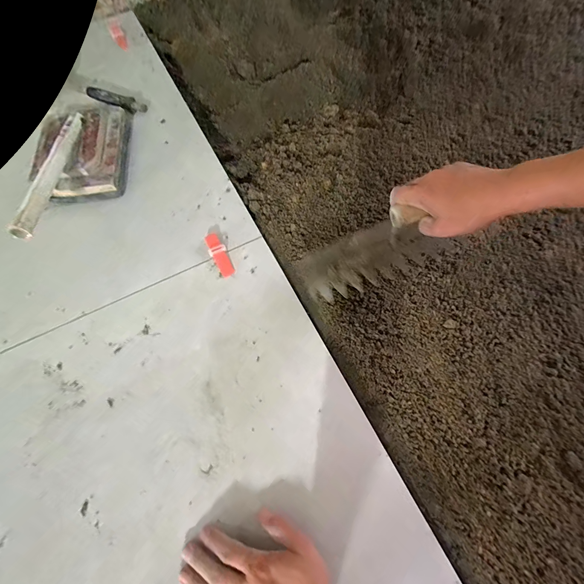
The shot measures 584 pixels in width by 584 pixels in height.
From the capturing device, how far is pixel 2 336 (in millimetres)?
490

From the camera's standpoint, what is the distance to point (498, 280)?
49.2cm

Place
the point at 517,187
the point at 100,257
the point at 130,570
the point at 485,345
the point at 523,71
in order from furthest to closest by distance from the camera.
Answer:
the point at 523,71
the point at 100,257
the point at 485,345
the point at 130,570
the point at 517,187

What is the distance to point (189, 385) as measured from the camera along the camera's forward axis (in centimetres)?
44.7

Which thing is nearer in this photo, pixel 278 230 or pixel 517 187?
pixel 517 187

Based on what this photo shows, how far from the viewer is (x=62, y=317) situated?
1.635 feet

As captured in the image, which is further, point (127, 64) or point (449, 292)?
point (127, 64)

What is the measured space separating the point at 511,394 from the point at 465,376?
6.5 centimetres

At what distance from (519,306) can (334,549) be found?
17.26 inches

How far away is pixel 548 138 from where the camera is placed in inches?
24.09

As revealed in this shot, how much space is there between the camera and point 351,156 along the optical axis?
2.023ft

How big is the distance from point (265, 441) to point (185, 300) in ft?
0.83

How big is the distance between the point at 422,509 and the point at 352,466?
0.335 ft

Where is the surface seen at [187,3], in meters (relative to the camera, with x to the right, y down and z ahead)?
(-0.296, -0.824, 0.868)

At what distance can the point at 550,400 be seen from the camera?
0.41m

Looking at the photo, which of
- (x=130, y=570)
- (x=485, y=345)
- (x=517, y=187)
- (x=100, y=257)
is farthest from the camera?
(x=100, y=257)

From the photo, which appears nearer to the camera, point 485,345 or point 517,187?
point 517,187

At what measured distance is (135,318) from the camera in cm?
49.3

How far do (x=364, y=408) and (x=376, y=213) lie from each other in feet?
1.14

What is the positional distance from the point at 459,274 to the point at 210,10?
0.99 metres

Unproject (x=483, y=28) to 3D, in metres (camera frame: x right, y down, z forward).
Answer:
(0.487, -0.669, 0.758)

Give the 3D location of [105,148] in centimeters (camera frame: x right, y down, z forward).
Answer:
(-36.0, -27.8, 59.0)

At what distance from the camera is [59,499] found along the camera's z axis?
0.40 meters
